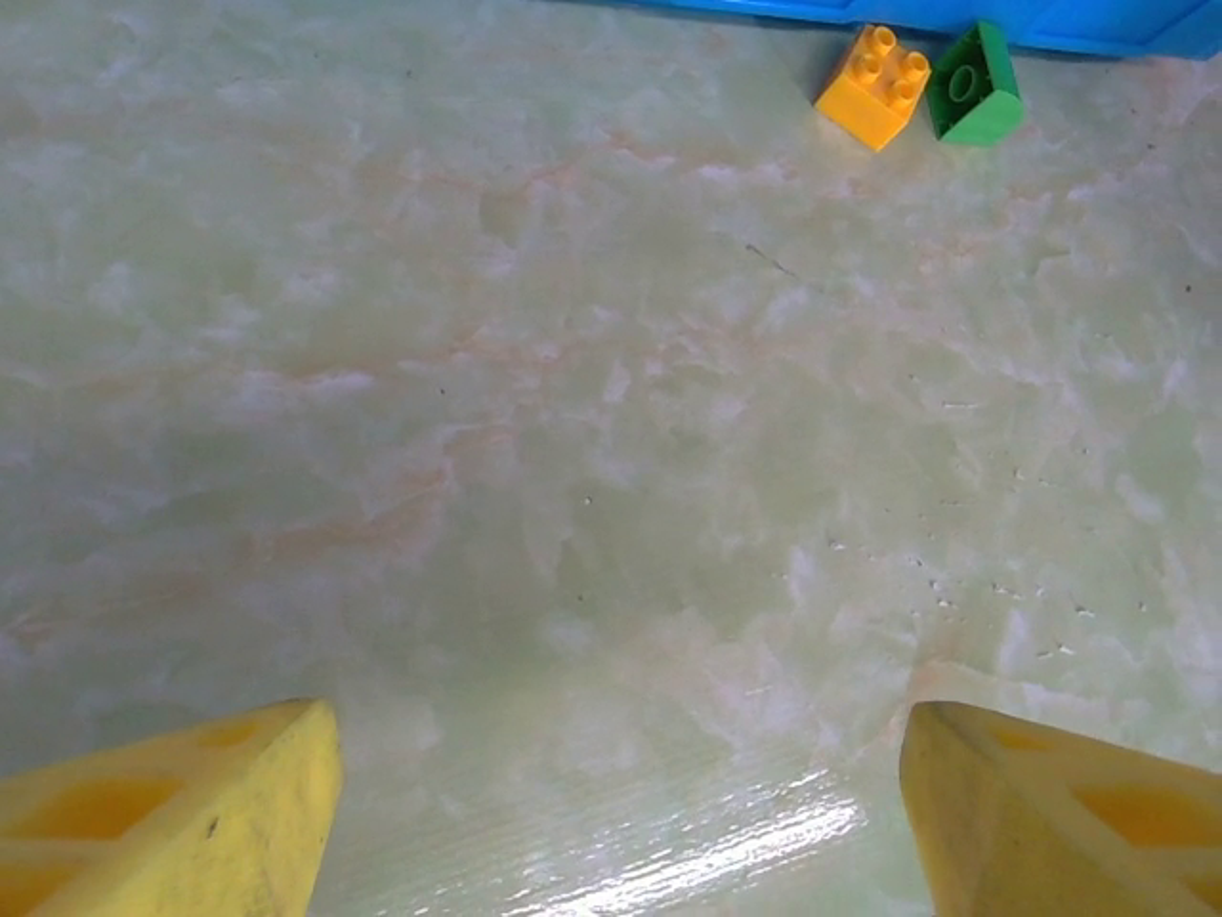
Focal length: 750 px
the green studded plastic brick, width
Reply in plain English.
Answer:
The span of the green studded plastic brick from edge to edge is 1.3 in.
